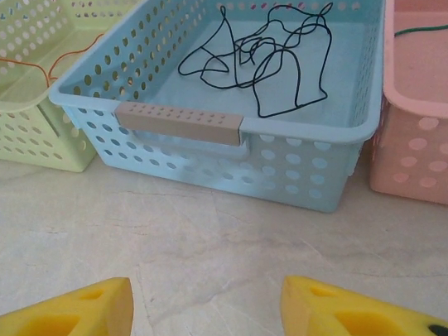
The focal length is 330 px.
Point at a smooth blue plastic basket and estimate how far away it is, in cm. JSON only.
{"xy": [296, 159], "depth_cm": 18.1}
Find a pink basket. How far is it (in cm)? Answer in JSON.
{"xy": [421, 157], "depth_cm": 17.8}
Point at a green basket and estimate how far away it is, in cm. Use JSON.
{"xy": [54, 16], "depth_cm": 46.2}
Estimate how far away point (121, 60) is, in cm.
28.5
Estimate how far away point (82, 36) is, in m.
0.48
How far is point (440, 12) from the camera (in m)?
0.35
